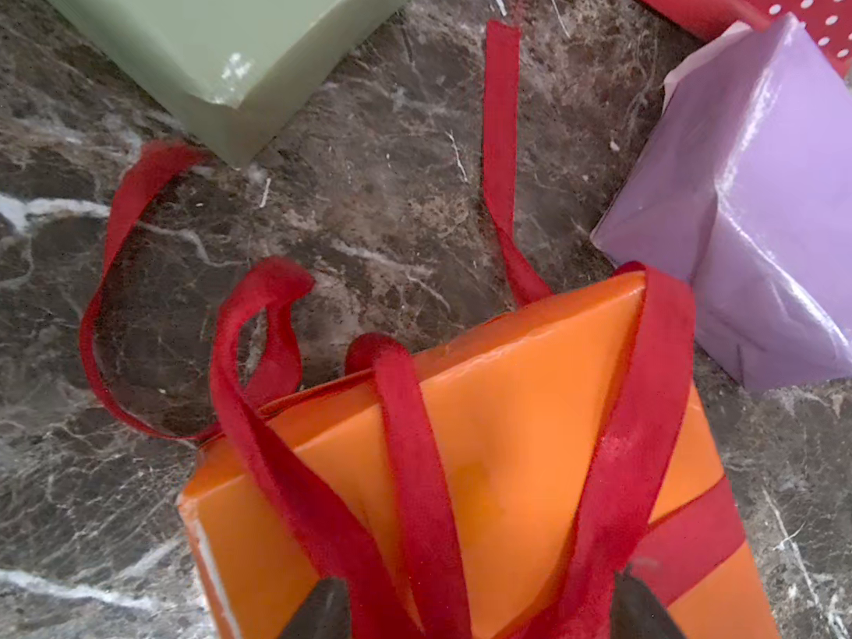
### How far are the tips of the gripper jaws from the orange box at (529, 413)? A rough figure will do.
About 0.05 meters.

